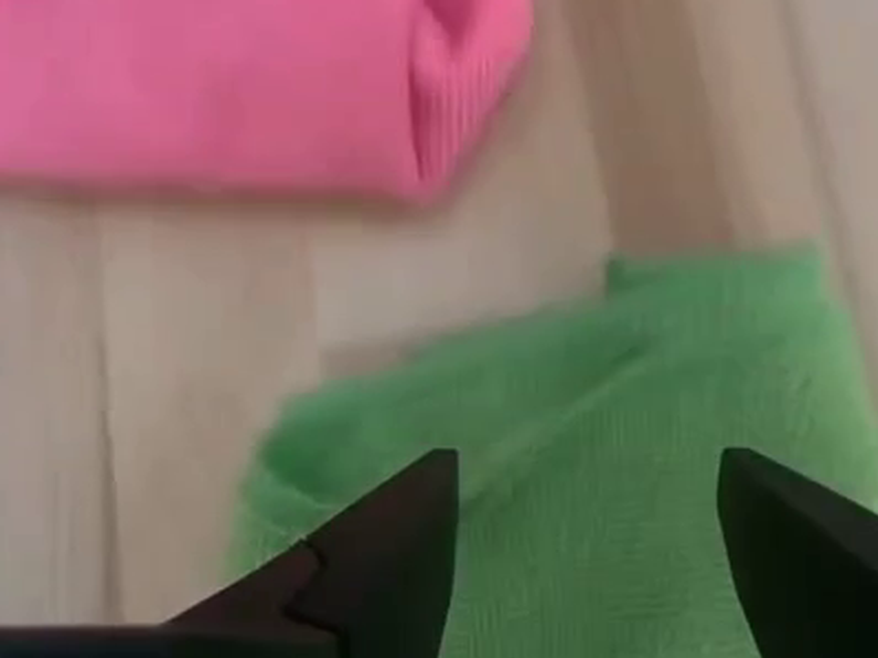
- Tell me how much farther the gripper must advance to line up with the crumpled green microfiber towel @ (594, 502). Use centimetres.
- 2.7 cm.
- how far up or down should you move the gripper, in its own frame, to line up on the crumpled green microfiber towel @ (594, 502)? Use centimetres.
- Down: 2.1 cm.
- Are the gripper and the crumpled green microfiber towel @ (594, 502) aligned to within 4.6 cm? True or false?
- True.
